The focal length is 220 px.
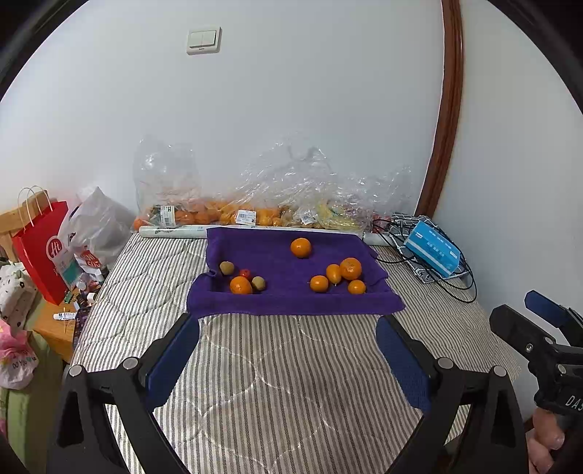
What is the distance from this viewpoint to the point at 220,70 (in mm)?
416

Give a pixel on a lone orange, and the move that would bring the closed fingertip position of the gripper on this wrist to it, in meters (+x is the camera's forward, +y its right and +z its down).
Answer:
(301, 247), offset (0.343, 0.028, -0.047)

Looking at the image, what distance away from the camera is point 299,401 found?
0.246 m

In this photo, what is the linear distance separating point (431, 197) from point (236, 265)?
0.729m

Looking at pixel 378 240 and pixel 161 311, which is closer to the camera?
pixel 161 311

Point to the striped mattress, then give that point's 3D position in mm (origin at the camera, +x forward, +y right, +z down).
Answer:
[277,383], at (264, -14, 174)

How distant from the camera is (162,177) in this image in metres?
0.406

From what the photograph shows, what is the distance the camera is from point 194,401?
8.77 inches

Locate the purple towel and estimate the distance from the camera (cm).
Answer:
(292, 288), 41.4 cm

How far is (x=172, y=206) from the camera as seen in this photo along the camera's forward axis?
463mm

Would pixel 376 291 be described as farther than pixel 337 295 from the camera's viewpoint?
Yes

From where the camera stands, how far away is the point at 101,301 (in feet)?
1.031

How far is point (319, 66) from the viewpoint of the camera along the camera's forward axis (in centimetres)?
44.4

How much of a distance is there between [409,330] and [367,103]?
1.992 feet

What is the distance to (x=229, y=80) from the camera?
43.8cm

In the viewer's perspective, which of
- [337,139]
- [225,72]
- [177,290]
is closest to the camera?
[177,290]

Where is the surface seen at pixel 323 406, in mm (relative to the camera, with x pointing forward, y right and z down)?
(242, 47, 202)

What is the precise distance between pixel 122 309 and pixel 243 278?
23.9 cm

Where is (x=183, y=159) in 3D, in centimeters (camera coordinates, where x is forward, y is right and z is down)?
(40.9, -22.1, -19.8)

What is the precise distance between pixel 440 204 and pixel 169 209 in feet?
2.859
